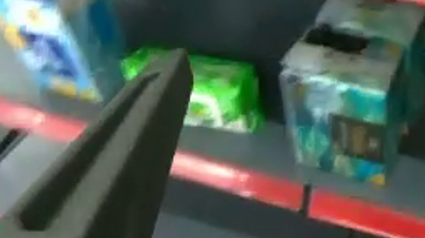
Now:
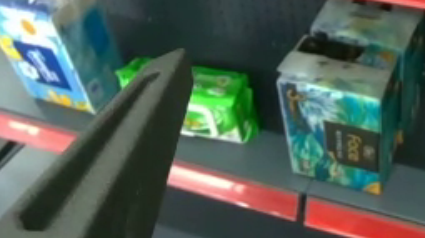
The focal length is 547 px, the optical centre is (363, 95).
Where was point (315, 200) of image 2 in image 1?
[320, 191]
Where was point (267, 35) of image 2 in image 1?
[272, 25]
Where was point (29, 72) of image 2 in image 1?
[34, 60]
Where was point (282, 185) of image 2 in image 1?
[286, 175]
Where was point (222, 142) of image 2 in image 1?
[227, 132]
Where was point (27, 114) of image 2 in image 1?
[32, 102]
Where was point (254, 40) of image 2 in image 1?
[258, 30]
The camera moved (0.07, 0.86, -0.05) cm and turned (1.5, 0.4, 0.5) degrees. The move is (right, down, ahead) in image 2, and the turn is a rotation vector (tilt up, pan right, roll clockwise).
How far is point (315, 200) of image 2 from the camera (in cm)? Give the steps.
Same point in image 1: (320, 191)
Lens distortion: small
With the camera's turn undone = (320, 191) rotated by (-1.5, -0.4, -0.5) degrees = (317, 206)
Disparity in y = 206 − 200 = 6 px, too small to triangulate
Depth by eye ≈ 75.0 cm
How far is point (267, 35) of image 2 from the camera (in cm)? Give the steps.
Same point in image 1: (272, 25)
Lens distortion: small
With the camera's turn undone = (272, 25) rotated by (-1.5, -0.4, -0.5) degrees = (268, 40)
Disparity in y = 40 − 35 = 5 px, too small to triangulate
Depth by eye ≈ 93.1 cm
